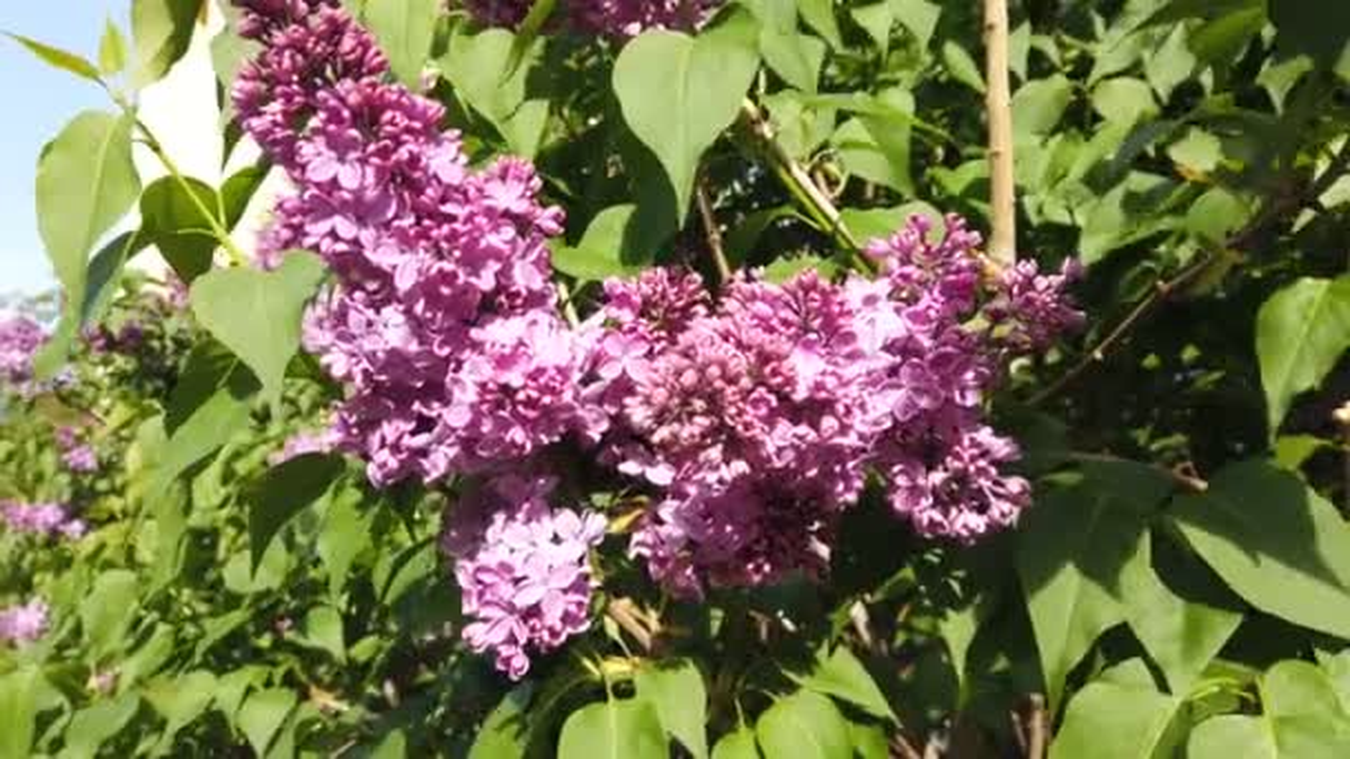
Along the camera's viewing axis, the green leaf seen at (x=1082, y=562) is 628 mm out.
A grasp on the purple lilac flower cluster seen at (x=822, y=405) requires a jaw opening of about 73 mm.
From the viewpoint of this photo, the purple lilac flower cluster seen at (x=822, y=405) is 592 mm away.
